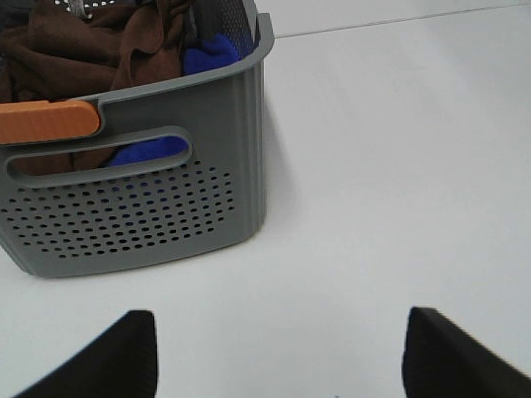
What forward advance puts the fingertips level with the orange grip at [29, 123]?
190 millimetres
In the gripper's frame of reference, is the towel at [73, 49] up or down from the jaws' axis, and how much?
up: 55 millimetres
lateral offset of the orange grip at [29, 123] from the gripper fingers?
left: 144 millimetres
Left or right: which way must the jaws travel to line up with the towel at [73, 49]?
left
